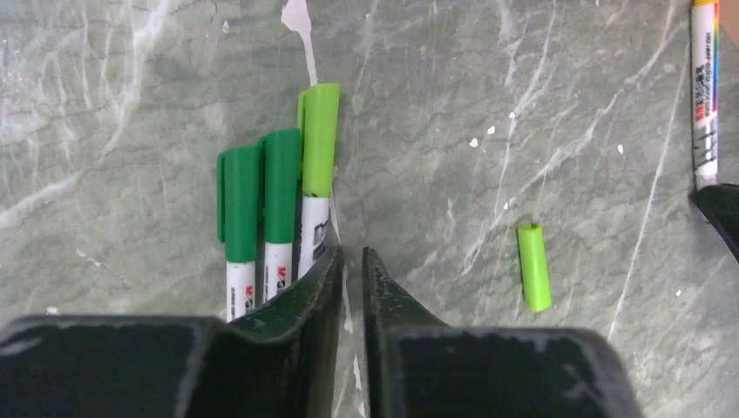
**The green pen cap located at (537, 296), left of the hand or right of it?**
Right.

